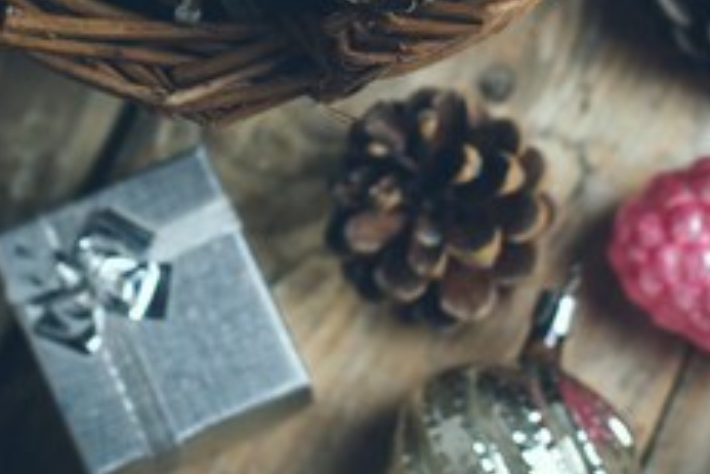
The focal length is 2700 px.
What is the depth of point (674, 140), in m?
0.62
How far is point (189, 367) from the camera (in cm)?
57.9
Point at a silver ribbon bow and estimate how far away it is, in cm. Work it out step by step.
Position in the image: (99, 284)
Edge pixels: (47, 337), (152, 235)
Apparent size = √((152 - 47)² + (337 - 235)²) = 146 px
Actual size ≈ 3.1 cm
Depth = focal length × actual size / apparent size = 2700 × 3.1 / 146 = 57.3 cm
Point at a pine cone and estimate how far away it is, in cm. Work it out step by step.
Position in the image: (437, 207)
Edge pixels: (419, 93), (456, 321)
Apparent size = √((456 - 419)² + (321 - 93)²) = 231 px
Actual size ≈ 5.0 cm
Depth = focal length × actual size / apparent size = 2700 × 5.0 / 231 = 58.4 cm
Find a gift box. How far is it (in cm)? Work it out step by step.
Position in the image: (149, 321)
Edge pixels: (93, 195), (207, 444)
Apparent size = √((207 - 93)² + (444 - 195)²) = 274 px
Actual size ≈ 5.9 cm
Depth = focal length × actual size / apparent size = 2700 × 5.9 / 274 = 58.1 cm
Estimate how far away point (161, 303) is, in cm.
58.2
